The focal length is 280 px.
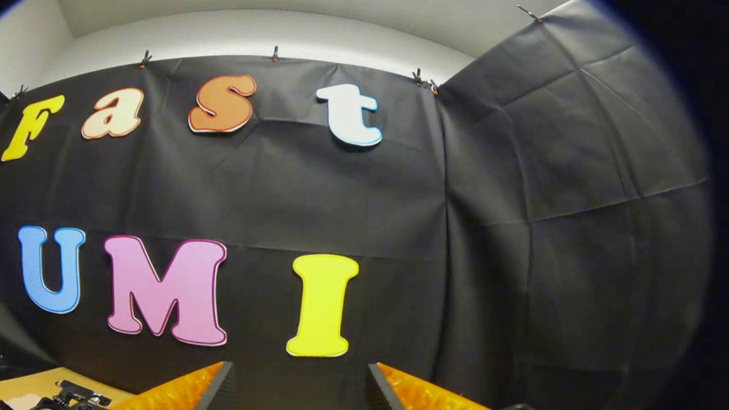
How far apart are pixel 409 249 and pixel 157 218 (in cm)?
56.7

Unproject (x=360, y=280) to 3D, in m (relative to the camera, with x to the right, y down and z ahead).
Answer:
(-0.005, 0.179, 0.566)

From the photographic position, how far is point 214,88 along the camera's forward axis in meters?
0.562

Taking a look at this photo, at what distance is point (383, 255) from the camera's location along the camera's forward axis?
58.7 centimetres

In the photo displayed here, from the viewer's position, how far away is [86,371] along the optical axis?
0.936ft

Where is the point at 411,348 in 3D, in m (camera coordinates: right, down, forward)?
(0.132, 0.378, 0.577)

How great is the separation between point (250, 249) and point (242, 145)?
0.258 m

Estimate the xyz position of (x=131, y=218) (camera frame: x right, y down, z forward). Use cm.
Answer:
(-51.0, 1.7, 45.5)

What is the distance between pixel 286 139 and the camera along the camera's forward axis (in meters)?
0.570

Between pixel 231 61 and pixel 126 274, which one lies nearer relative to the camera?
pixel 126 274

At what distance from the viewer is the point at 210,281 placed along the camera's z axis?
0.464m

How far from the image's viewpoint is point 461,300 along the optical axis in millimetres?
604

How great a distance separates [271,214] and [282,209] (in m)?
0.025

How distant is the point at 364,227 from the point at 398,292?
0.183 metres

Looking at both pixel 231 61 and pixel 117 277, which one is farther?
pixel 231 61

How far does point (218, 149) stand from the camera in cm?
53.4

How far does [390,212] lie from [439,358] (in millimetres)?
441

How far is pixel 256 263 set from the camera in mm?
504

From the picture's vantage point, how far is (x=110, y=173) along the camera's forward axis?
45.7 cm

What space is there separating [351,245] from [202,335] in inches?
15.04
